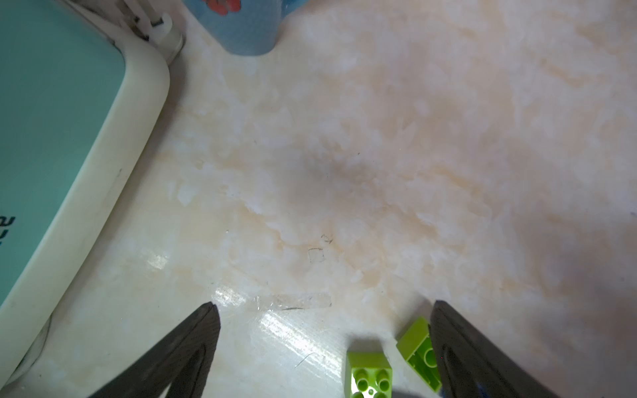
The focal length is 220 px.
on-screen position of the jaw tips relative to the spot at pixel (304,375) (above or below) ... Above.
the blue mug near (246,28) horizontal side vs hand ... Left.
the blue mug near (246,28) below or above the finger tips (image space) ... Above.
